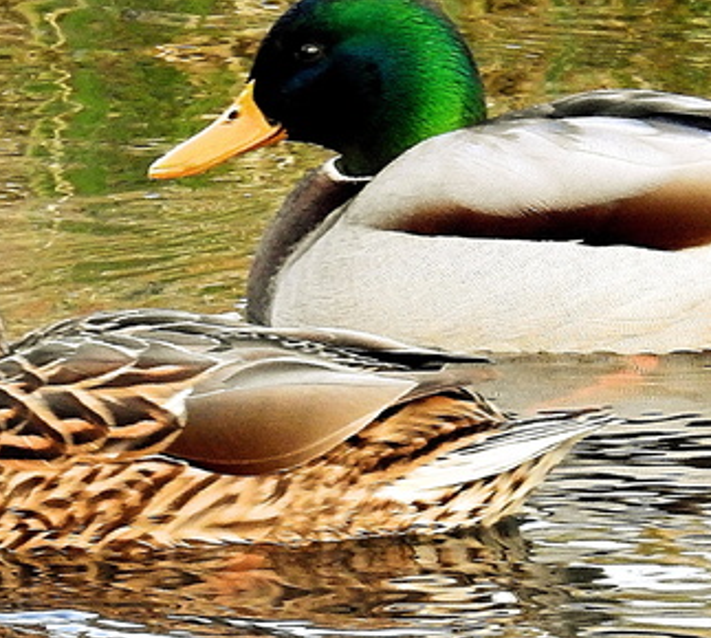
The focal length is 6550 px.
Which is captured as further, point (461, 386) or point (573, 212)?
point (573, 212)

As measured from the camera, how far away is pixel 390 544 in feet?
44.0

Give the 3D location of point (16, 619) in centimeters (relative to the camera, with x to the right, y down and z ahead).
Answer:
(-64, 56, 1231)

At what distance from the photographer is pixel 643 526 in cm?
1326

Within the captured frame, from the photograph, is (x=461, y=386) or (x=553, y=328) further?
(x=553, y=328)

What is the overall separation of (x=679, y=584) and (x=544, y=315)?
14.3ft

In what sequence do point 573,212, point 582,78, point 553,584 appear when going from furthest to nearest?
1. point 582,78
2. point 573,212
3. point 553,584

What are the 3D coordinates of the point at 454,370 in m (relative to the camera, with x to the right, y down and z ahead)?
(0.22, 0.12, 14.77)

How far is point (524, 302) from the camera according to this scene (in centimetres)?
1669

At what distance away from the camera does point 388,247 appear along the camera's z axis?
660 inches

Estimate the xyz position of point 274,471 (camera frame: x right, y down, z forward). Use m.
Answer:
(-0.17, 0.31, 13.33)

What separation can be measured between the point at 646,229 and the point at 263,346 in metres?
3.25

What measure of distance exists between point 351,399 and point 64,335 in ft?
2.85

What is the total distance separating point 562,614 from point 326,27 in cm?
601

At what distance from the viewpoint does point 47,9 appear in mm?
23497

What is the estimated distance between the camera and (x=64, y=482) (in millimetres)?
13342

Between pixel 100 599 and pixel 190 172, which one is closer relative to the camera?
pixel 100 599

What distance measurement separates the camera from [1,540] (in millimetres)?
13410

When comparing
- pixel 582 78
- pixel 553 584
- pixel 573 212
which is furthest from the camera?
pixel 582 78

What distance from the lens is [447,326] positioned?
1674cm

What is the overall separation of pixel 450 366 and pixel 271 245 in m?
2.08

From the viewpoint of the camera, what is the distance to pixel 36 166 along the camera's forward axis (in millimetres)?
19515

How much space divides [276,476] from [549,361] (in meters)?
3.48
